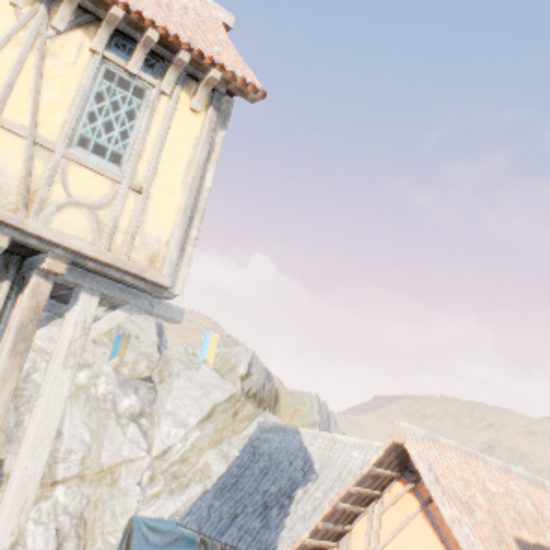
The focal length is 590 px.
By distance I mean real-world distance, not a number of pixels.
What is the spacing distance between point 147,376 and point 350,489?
3552 centimetres

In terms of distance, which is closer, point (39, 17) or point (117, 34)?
point (39, 17)

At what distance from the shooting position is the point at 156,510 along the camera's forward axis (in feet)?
116

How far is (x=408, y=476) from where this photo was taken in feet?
35.9

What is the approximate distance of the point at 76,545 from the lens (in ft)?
114

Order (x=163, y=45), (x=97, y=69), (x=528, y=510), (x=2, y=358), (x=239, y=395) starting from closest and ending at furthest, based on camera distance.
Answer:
(x=2, y=358) → (x=97, y=69) → (x=163, y=45) → (x=528, y=510) → (x=239, y=395)

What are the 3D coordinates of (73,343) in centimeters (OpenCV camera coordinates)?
(-237, 74, 693)

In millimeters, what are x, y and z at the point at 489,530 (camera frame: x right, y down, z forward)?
(3256, 3812, 10151)

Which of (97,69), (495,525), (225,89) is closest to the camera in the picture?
(97,69)

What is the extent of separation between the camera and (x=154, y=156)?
24.0 ft

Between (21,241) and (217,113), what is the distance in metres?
3.19

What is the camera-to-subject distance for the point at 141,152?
23.7ft

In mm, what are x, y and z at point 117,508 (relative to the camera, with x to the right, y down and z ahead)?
(-9163, 12874, 35808)

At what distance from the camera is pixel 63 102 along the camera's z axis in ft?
21.6

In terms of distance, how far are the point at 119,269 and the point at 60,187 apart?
3.82 feet

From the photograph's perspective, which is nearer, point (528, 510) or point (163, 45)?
point (163, 45)

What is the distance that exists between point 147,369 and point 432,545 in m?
36.0

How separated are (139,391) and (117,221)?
3627cm

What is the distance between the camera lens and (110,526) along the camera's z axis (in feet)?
116

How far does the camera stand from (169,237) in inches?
292

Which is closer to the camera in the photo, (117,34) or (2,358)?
(2,358)

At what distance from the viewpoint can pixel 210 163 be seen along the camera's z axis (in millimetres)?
8019

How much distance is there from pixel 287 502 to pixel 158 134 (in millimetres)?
11563
